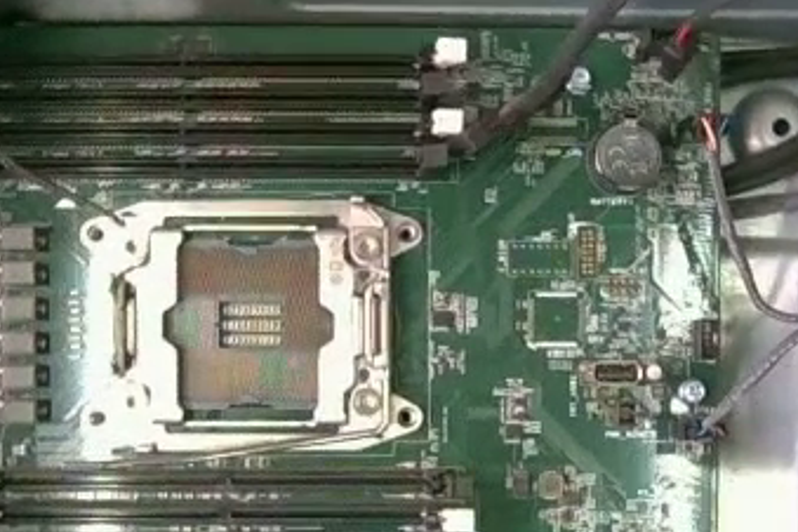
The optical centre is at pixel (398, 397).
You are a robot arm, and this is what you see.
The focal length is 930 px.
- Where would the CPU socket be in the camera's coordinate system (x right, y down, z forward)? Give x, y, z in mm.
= (-49, -25, 282)
